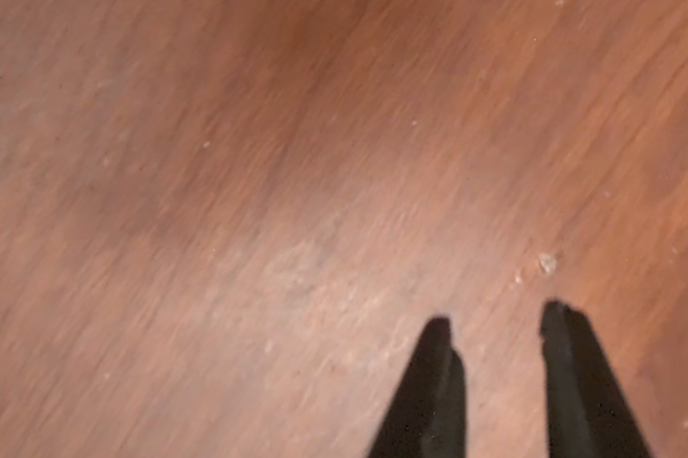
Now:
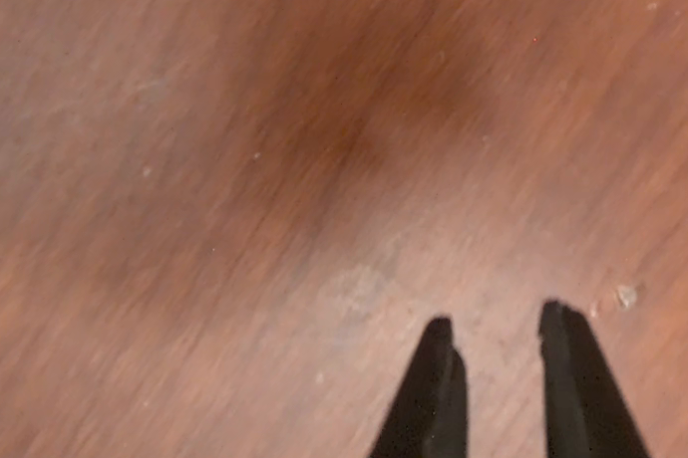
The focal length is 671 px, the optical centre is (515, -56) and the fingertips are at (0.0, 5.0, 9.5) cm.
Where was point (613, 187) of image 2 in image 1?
[531, 165]
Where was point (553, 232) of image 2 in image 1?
[479, 206]
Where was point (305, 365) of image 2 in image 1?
[254, 336]
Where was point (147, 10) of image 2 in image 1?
[104, 16]
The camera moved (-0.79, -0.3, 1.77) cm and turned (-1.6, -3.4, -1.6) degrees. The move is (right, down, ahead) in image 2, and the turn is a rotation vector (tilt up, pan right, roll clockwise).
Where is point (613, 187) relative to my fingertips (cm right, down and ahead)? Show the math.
Match in image 1: (531, 165)
Lens distortion: small
With the camera's turn undone = (531, 165) rotated by (1.6, 3.4, 1.6) degrees = (565, 146)
Disparity in x = 565 − 613 = -48 px
Pixels from centre = 565 − 515 = 50 px
Depth = (focal length × move right − pixels from centre × move ahead) / disparity = (671 × (-0.79) − 50 × 1.77) / (-48) = (-530.09 − 88.5) / (-48) = -618.59 / (-48) = 12.9 cm
Right of the camera ≈ 1.9 cm
Down from the camera ≈ 4.4 cm
Offset = (right, down, depth) − fingertips = (1.9, 4.4, 12.9) − (0.0, 5.0, 9.5) = (1.9, -0.6, 3.4) cm
Would the fingertips close on that exact spot? no
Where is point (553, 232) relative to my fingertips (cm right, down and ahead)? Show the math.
Match in image 1: (479, 206)
Lens distortion: small
With the camera's turn undone = (479, 206) rotated by (1.6, 3.4, 1.6) degrees = (512, 184)
Disparity in y = 184 − 232 = -48 px
Pixels from centre = 184 − (-56) = 240 px
Depth = (focal length × move down − pixels from centre × move ahead) / disparity = (671 × (-0.3) − 240 × 1.77) / (-48) = (-201.3 − 424.8) / (-48) = -626.1 / (-48) = 13.0 cm
Right of the camera ≈ 0.7 cm
Down from the camera ≈ 5.2 cm
Offset = (right, down, depth) − fingertips = (0.7, 5.2, 13.0) − (0.0, 5.0, 9.5) = (0.7, 0.2, 3.5) cm
Would the fingertips close on that exact spot? no
